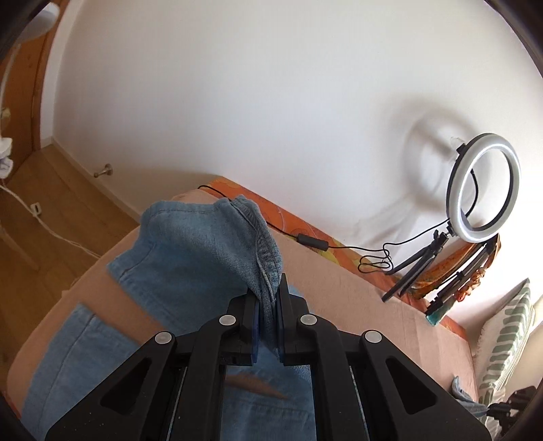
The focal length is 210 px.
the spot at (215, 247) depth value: 0.111 metres
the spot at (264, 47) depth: 0.316 metres
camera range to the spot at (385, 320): 0.356 metres
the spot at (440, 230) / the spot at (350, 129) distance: 0.347 metres
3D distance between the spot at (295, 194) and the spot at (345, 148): 0.156 metres
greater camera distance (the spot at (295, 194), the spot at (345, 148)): the spot at (295, 194)
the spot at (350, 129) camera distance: 0.367 metres
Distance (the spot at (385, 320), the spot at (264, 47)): 0.625 metres
